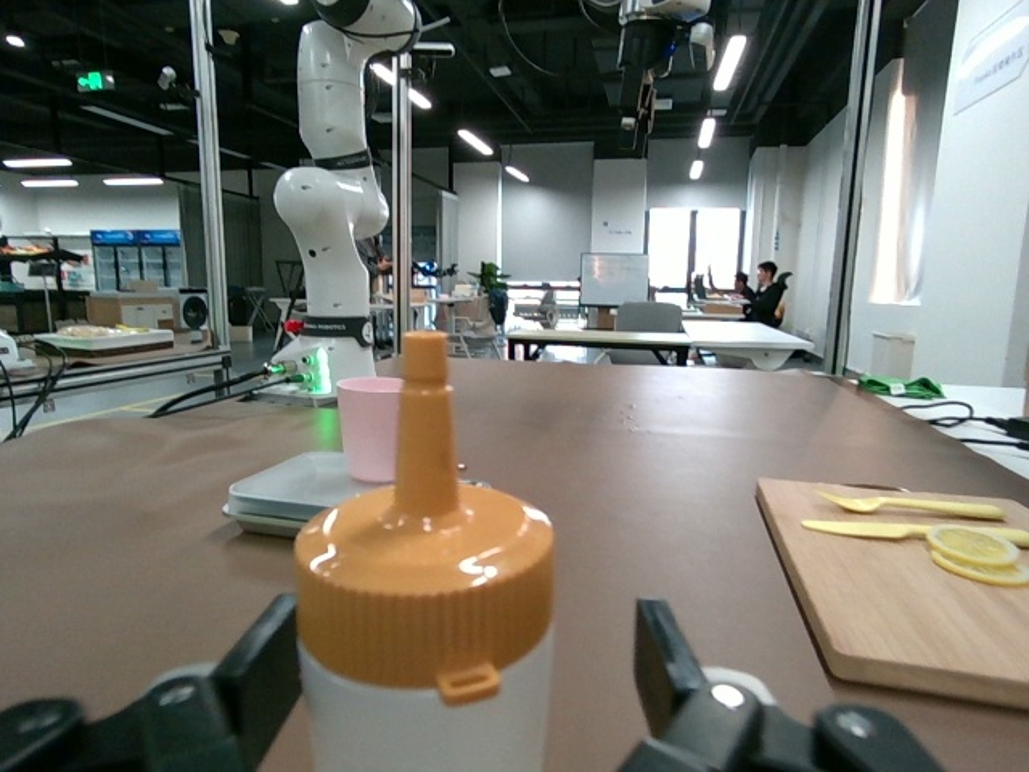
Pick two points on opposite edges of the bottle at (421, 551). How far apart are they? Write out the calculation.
True size ≈ 5.4 cm
Endpoints: (295, 551), (553, 551)
Apparent size = 553 - 295 = 258 px
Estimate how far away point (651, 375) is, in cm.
154.0
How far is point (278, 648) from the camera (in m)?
0.132
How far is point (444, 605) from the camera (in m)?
0.116
